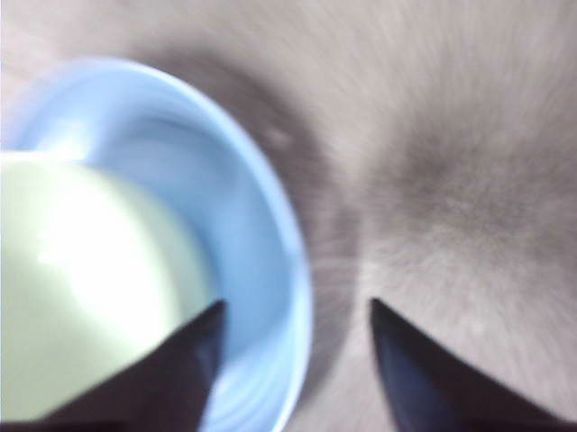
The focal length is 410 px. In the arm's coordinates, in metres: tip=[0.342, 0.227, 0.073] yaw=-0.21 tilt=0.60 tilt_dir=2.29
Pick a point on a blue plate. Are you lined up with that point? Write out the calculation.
Blue plate: pixel (123, 117)
Where the gripper would land if lowered vertically: (348, 288)
Error right in the image ≈ -0.110 m
Error up in the image ≈ 0.073 m
Image right, in the arm's axes = (cos(yaw), sin(yaw)) = (cos(-0.21), sin(-0.21)) = (0.978, -0.208)
Image up, in the arm's axes = (-sin(yaw), cos(yaw)) = (0.208, 0.978)
Move = error right × image right + error up × image up = -0.110 × (0.978, -0.208) + 0.073 × (0.208, 0.978) = (-0.092, 0.094) m
New position = tip + move = (0.342, 0.227) + (-0.092, 0.094) = (0.250, 0.321) m
Length of the move = √((-0.092)² + 0.094²) = 0.132 m
Lined up (within 0.02 m)? 0.132 ≥ 0.02, so no
